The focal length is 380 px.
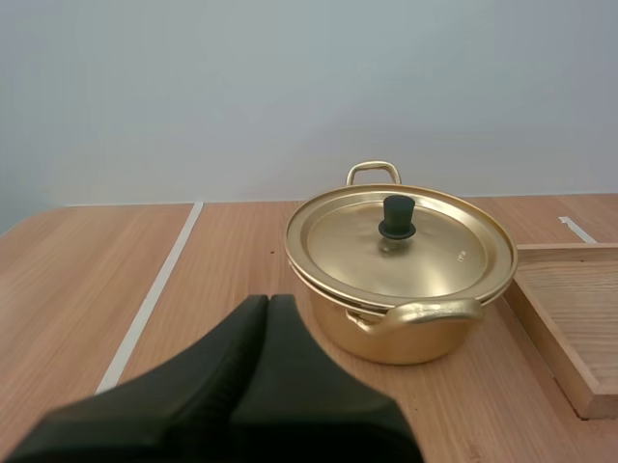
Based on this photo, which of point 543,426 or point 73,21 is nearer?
point 543,426

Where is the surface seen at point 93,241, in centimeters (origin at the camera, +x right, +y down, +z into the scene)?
(-25.2, 1.3, 42.2)

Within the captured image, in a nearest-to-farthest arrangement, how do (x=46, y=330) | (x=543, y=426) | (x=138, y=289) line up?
1. (x=543, y=426)
2. (x=46, y=330)
3. (x=138, y=289)

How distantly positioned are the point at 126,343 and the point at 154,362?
3.4cm

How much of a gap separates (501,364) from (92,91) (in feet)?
1.597

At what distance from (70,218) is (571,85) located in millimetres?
617

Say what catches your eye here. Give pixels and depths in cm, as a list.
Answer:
- pot [406,339]: 23.7 cm

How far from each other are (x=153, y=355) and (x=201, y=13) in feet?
1.086

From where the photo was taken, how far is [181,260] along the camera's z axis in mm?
387

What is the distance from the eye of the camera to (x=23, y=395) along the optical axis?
0.253m

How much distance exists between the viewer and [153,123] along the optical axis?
1.443 feet

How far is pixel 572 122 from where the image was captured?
0.443m

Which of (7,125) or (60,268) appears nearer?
(60,268)

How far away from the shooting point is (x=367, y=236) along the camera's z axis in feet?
0.943

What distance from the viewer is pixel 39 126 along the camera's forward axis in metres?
0.440

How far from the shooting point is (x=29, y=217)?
472 millimetres

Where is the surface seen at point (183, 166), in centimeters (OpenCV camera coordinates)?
(-16.5, -8.0, 46.9)

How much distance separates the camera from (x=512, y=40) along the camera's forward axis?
0.397 meters
